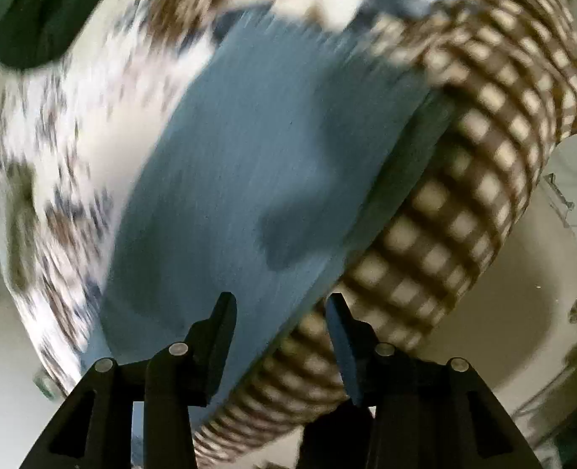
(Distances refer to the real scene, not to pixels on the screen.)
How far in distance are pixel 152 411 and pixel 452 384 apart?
85 mm

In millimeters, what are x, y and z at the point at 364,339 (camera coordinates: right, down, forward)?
(28, 38, 86)

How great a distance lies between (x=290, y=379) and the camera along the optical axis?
0.610ft

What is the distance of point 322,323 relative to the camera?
0.541 ft

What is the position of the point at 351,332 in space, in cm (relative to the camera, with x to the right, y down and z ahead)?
(2.4, 3.7, 9.0)

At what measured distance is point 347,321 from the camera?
9.8 centimetres

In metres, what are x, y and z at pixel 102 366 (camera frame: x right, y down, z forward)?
(-0.062, 0.045, 0.062)

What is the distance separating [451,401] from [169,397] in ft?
0.259

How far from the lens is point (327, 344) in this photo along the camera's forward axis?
171mm

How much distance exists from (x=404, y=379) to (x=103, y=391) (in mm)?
89

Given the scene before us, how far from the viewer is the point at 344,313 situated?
0.339 ft

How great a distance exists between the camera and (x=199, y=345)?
0.265 ft

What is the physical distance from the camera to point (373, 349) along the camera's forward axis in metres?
0.078

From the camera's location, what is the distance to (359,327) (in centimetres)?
9.3

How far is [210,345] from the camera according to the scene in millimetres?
82
